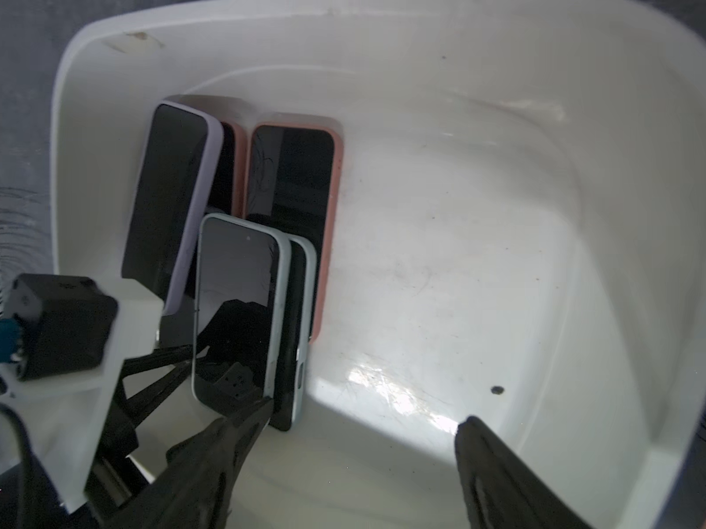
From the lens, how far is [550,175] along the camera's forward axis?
0.513ft

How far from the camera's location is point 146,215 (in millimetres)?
240

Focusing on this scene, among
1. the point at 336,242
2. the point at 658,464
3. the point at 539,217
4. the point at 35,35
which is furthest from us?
the point at 35,35

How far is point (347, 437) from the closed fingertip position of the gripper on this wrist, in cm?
15.8

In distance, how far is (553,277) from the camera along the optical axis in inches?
6.40

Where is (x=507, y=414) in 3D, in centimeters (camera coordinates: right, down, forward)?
(9.4, 8.5, 18.2)

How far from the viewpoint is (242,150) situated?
0.223m

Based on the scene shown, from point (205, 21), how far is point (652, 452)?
23.1 cm

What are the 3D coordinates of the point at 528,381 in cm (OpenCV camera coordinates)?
(10.2, 6.3, 17.4)

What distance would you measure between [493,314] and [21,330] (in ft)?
0.748

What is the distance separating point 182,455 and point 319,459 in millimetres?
191

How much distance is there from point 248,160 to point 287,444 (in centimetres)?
21.1

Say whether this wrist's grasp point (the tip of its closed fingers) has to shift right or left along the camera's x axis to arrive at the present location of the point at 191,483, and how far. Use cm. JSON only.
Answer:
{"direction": "left", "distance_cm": 3.6}

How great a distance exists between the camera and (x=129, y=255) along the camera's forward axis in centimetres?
25.0

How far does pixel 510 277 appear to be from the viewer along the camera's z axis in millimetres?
171

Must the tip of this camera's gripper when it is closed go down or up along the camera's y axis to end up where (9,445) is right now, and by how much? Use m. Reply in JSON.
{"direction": "down", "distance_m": 0.021}

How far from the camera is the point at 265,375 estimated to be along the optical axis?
8.69 inches

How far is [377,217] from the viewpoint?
0.644 ft

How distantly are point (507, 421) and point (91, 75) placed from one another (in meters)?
0.350

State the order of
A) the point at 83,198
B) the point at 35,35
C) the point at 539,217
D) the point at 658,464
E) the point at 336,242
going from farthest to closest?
the point at 35,35
the point at 83,198
the point at 336,242
the point at 539,217
the point at 658,464

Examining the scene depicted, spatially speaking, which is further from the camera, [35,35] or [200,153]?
[35,35]

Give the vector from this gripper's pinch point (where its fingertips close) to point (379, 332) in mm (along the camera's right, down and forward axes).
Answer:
(19, -6, 113)

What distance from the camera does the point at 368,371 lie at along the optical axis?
0.713 ft

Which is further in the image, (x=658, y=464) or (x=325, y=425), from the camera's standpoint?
(x=325, y=425)

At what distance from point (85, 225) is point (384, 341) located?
0.258 metres

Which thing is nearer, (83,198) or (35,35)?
(83,198)

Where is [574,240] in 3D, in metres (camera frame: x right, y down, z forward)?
(0.115, -0.011, 0.157)
